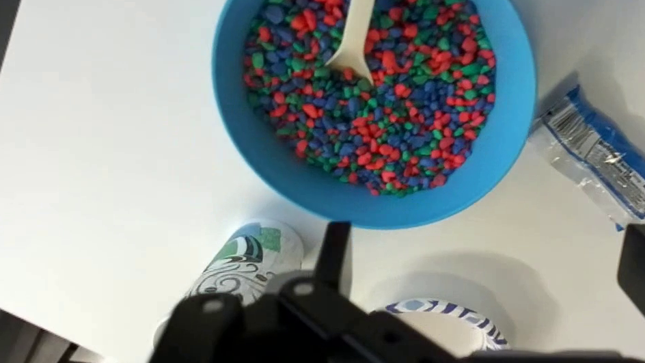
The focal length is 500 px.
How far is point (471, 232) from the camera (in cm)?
39.8
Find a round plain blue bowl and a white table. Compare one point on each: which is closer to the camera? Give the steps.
Round plain blue bowl: pixel (514, 91), depth ≈ 27.9 cm
White table: pixel (128, 119), depth ≈ 37.0 cm
Depths: 27.9 < 37.0
Closer to the camera: round plain blue bowl
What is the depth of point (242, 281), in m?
0.335
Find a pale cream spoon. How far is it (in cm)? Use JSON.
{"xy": [363, 6], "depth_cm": 25.1}
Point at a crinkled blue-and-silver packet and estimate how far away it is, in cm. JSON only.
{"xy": [605, 153], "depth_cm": 32.8}
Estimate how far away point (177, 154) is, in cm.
38.3
